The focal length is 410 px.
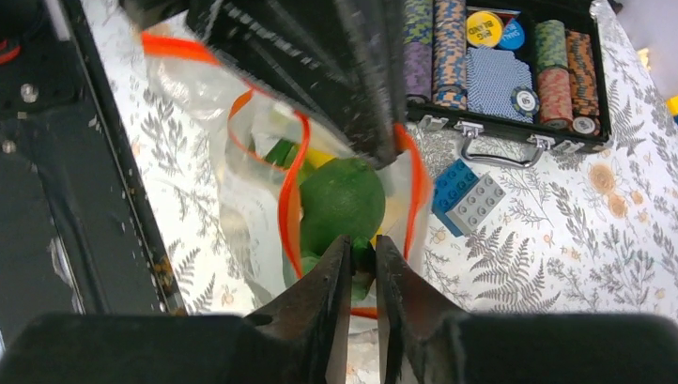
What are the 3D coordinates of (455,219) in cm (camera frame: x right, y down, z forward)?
(12.4, 2.9, 42.4)

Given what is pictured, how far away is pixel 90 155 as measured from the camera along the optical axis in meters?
0.40

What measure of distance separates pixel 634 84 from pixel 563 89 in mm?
188

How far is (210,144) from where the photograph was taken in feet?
1.41

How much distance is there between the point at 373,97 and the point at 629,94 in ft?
1.99

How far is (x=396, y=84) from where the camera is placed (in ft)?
0.46

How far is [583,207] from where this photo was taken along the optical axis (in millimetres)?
496

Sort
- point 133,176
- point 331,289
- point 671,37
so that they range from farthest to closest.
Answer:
point 671,37, point 133,176, point 331,289

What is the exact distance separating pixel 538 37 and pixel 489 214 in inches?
9.74

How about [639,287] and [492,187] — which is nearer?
[492,187]

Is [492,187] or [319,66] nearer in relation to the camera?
[319,66]

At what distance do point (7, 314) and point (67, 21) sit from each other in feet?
0.95

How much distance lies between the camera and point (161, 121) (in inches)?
16.77

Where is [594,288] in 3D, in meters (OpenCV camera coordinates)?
(0.311, 0.118, 0.470)

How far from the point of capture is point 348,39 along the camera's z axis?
0.12 m

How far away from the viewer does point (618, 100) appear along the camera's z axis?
1.822 feet

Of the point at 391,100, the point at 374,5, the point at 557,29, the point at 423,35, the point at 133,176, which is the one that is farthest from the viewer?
the point at 557,29

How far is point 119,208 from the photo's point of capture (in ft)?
1.30

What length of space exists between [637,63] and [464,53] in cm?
32.8

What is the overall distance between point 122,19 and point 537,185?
51.3cm

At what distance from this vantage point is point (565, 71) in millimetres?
487

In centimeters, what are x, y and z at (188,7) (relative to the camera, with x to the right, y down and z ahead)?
(-5.0, -6.1, 13.7)

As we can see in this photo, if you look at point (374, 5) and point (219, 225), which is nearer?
point (374, 5)
